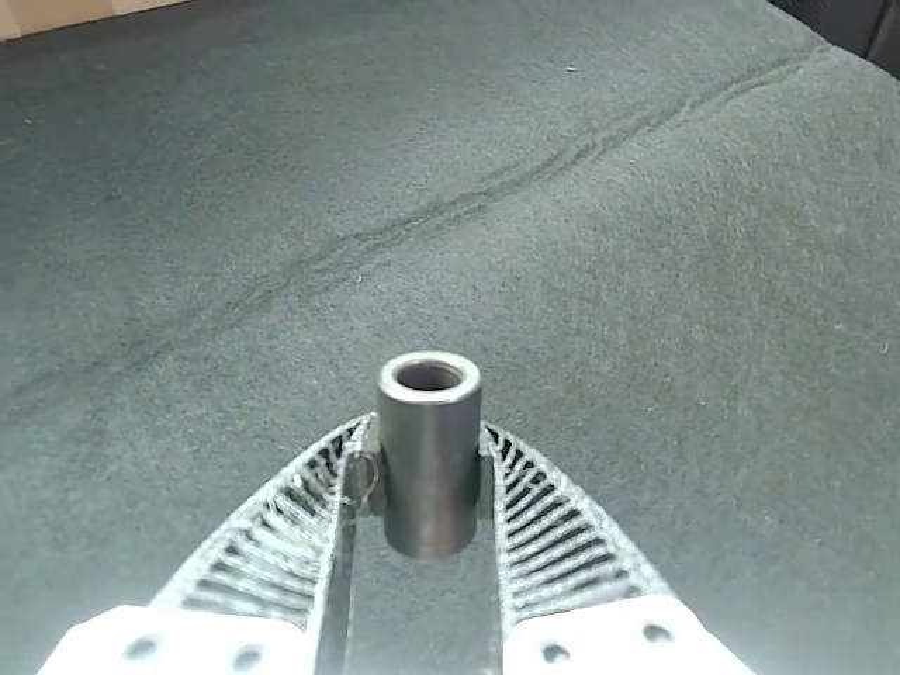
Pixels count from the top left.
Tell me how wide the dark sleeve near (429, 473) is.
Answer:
1.8 cm
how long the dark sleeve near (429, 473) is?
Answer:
4.1 cm
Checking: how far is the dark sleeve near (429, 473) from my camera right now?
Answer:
11.8 cm
